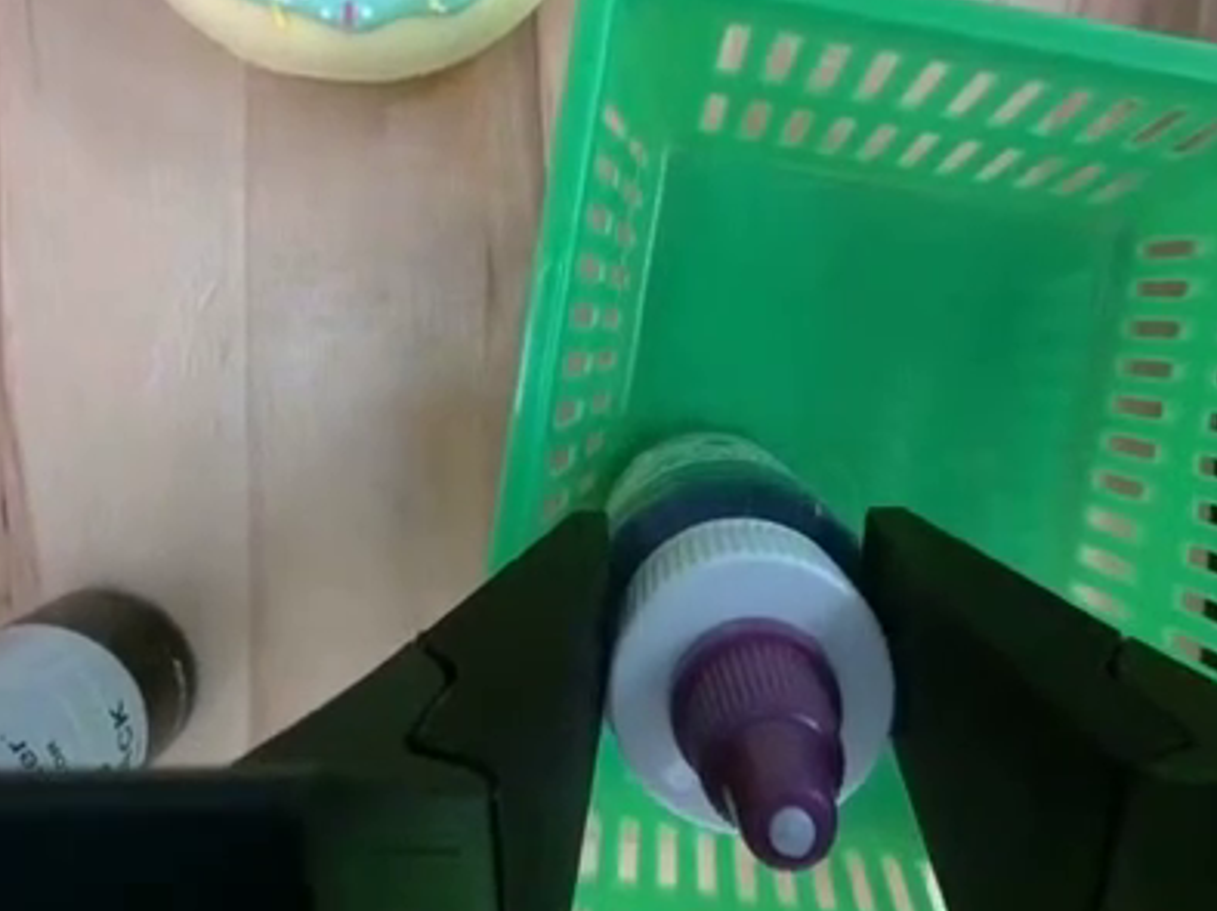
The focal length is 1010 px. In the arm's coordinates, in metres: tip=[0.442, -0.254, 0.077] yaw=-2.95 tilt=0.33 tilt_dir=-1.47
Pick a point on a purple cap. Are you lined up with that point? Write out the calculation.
Purple cap: pixel (767, 717)
Spot straight below the gripper: (758, 560)
Offset right in the image ~ -0.003 m
Offset up in the image ~ -0.006 m
Image right, in the arm's axes = (cos(yaw), sin(yaw)) = (cos(-2.95), sin(-2.95)) = (-0.982, -0.190)
Image up, in the arm's axes = (-sin(yaw), cos(yaw)) = (0.190, -0.982)
Move = offset right * image right + offset up * image up = -0.003 * (-0.982, -0.190) + (-0.006) * (0.190, -0.982) = (0.002, 0.006) m
Goal = tip + move = (0.442, -0.254) + (0.002, 0.006) = (0.444, -0.248) m
Length of the move = sqrt(0.002**2 + 0.006**2) = 0.006 m
Lined up (within 0.02 m)? 0.006 < 0.02, so yes
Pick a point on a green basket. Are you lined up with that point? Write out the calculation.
Green basket: pixel (977, 310)
Spot straight below the gripper: (758, 560)
Offset right in the image ~ 0.051 m
Offset up in the image ~ 0.031 m
Image right, in the arm's axes = (cos(yaw), sin(yaw)) = (cos(-2.95), sin(-2.95)) = (-0.982, -0.190)
Image up, in the arm's axes = (-sin(yaw), cos(yaw)) = (0.190, -0.982)
Move = offset right * image right + offset up * image up = 0.051 * (-0.982, -0.190) + 0.031 * (0.190, -0.982) = (-0.044, -0.040) m
Goal = tip + move = (0.442, -0.254) + (-0.044, -0.040) = (0.398, -0.294) m
Length of the move = sqrt((-0.044)**2 + (-0.040)**2) = 0.059 m
Lined up (within 0.02 m)? 0.059 >= 0.02, so no
